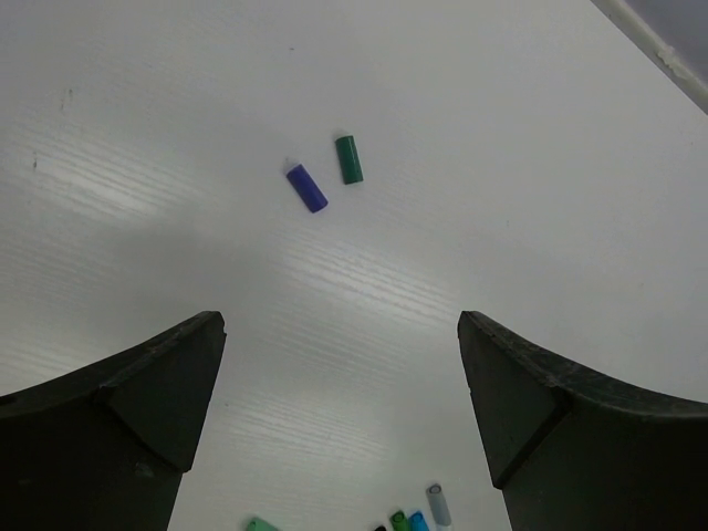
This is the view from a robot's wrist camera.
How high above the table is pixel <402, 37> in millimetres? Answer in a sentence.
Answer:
Its height is 0 millimeters.
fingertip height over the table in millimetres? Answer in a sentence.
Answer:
I'd estimate 133 millimeters.
